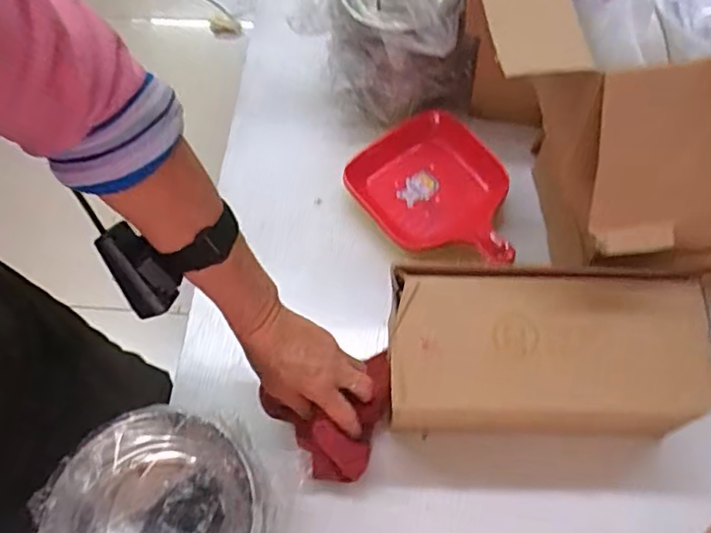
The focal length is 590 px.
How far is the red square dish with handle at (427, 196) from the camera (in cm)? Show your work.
Edge pixels: (343, 184), (508, 184)
Real span ~ 18.5 cm
Span in pixels = 508 - 343 = 165 px
Distance = focal length * real span / span in pixels = 590 * 18.5 / 165 = 66.2 cm
